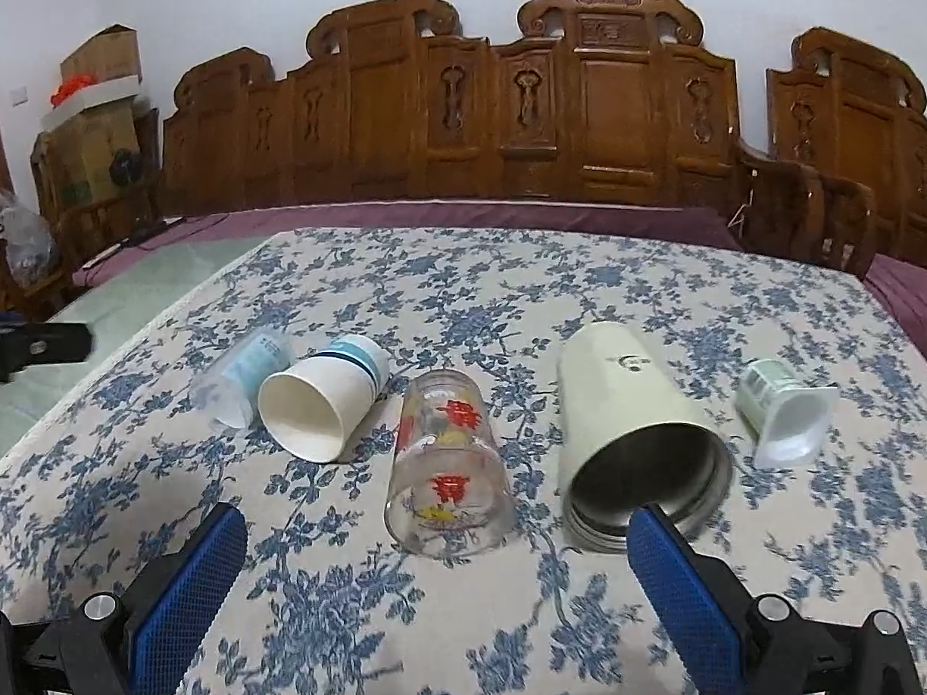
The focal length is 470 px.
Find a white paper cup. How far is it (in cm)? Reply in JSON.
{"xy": [310, 406], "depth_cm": 30.0}
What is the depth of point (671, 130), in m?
1.016
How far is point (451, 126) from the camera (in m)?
1.227
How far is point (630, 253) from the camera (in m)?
0.575
